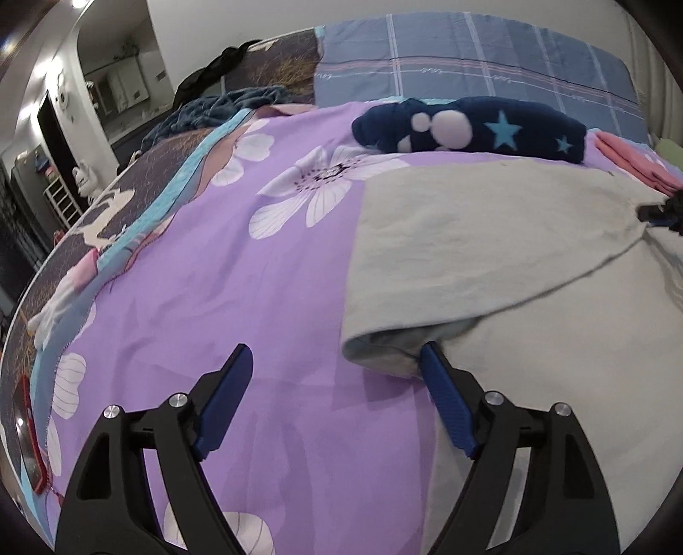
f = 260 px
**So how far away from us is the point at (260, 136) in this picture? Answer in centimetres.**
approximately 45.2cm

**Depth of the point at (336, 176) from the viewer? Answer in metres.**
approximately 0.314m

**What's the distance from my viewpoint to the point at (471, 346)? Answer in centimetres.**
approximately 11.4cm

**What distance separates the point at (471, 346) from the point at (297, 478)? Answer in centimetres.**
approximately 10.9cm

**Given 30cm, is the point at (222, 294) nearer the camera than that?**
yes

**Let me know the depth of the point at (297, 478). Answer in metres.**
approximately 0.101m

